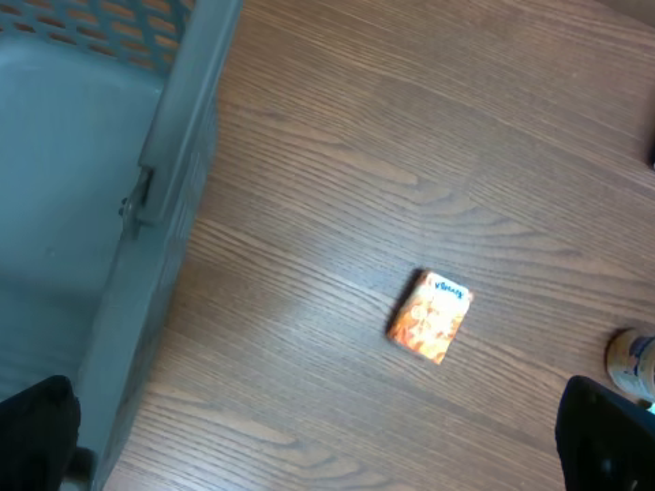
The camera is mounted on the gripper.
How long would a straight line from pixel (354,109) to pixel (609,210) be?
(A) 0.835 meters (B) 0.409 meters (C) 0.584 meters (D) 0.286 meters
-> D
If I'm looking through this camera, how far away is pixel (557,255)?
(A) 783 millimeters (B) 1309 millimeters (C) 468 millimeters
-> C
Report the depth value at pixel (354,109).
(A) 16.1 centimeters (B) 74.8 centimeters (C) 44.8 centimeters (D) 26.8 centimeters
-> C
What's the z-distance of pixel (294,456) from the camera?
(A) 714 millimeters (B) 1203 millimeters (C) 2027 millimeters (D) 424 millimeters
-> D
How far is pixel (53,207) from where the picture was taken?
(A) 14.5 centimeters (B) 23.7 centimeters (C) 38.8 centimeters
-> C
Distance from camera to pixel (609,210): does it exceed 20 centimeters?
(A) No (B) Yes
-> B
